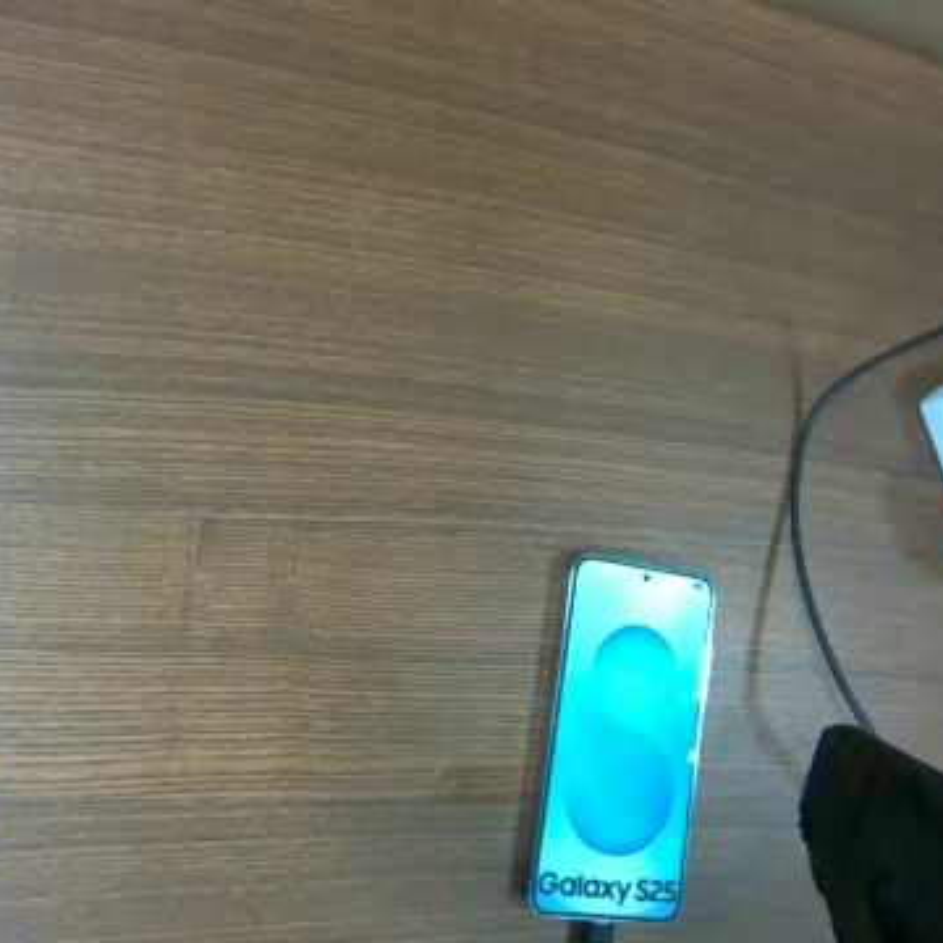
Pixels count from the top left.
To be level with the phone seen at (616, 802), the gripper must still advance 18.6 cm.
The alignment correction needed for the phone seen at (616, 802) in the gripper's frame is 9.3 cm to the right and 20.7 cm down.
